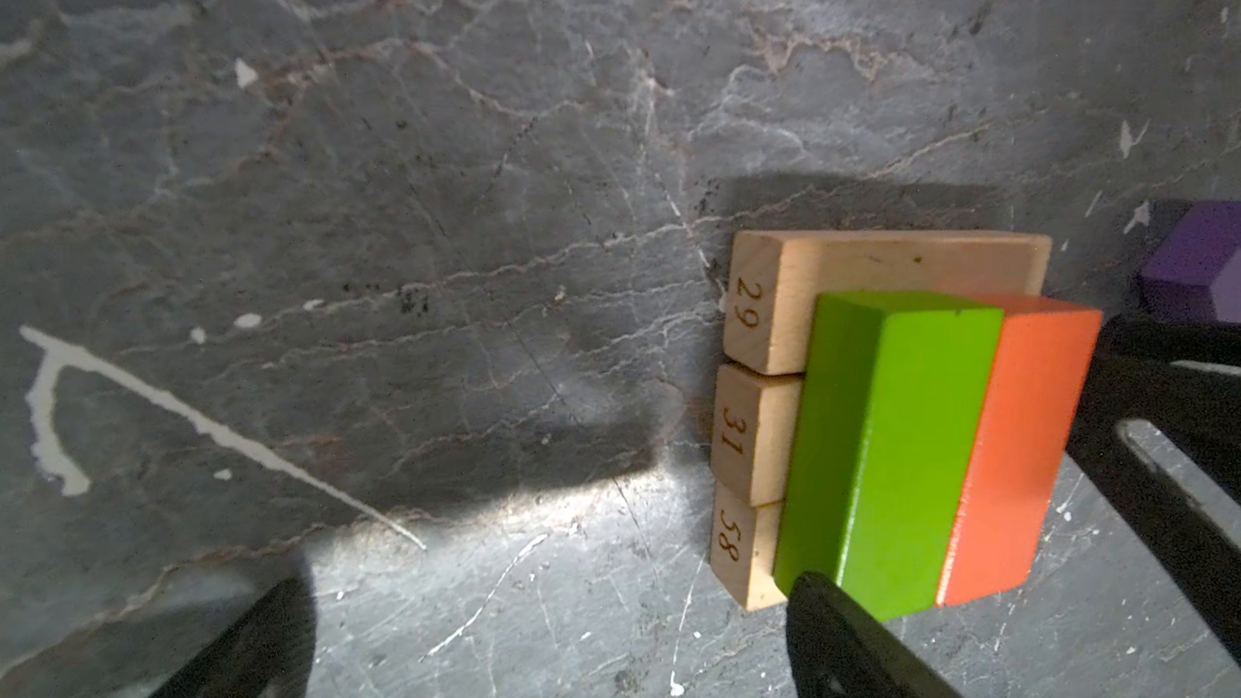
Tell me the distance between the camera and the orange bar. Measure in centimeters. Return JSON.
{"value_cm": 10.0}
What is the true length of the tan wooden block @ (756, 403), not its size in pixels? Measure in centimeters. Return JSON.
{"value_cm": 2.5}
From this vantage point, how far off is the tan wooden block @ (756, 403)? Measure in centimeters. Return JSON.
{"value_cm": 10.2}
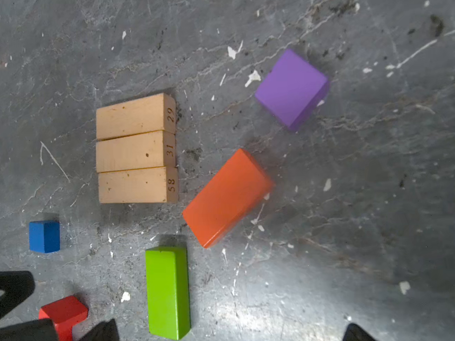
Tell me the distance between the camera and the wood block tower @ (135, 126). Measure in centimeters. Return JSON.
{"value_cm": 17.9}
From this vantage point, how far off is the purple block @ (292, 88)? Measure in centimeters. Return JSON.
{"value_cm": 12.6}
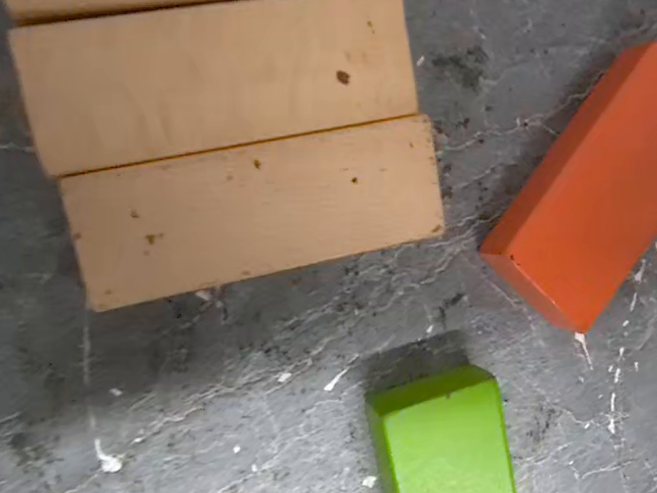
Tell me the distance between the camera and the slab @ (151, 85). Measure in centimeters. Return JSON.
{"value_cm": 12.9}
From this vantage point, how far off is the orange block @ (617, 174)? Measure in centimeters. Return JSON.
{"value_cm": 16.0}
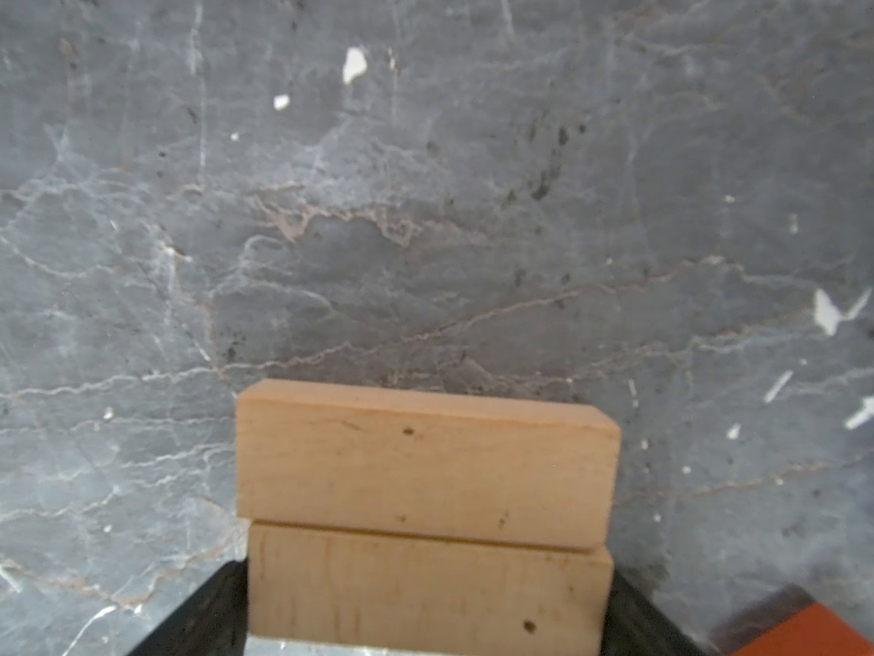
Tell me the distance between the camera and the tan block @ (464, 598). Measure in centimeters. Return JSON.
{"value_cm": 8.1}
